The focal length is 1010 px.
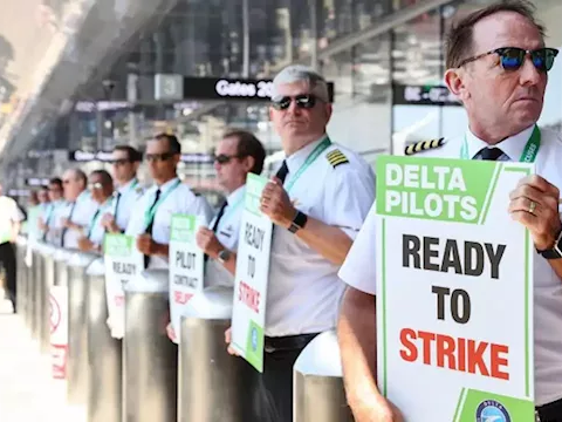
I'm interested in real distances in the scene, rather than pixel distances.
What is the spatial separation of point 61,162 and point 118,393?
69.3 ft

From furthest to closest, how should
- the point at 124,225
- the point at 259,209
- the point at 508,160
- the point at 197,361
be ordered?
the point at 124,225
the point at 197,361
the point at 259,209
the point at 508,160

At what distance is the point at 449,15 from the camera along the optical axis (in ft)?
33.2

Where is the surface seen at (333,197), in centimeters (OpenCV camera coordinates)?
(16, -4, 310)

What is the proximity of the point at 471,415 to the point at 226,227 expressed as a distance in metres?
2.36

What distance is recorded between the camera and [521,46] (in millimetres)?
1833

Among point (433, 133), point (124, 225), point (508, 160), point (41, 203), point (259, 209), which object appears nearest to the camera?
point (508, 160)

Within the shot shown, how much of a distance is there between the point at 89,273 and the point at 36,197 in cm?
1446

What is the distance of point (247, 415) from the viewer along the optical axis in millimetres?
3503

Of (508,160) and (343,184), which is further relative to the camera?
(343,184)

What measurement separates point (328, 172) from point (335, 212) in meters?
0.14

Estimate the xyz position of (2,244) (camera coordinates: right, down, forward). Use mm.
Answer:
(-3389, 407, 12327)

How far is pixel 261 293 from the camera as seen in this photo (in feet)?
10.1

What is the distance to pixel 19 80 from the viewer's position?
1253 centimetres

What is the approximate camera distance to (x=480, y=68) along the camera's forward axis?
1.88 m

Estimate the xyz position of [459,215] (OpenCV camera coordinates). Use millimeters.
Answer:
(305, 7, 1713)

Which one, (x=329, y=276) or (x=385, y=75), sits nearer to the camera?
(x=329, y=276)

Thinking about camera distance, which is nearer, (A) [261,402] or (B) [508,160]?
(B) [508,160]

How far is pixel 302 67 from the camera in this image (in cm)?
342

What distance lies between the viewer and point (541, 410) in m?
1.83

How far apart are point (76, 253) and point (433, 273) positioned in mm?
5271

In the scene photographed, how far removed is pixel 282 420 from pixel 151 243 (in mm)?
1720

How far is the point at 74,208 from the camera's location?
902 centimetres
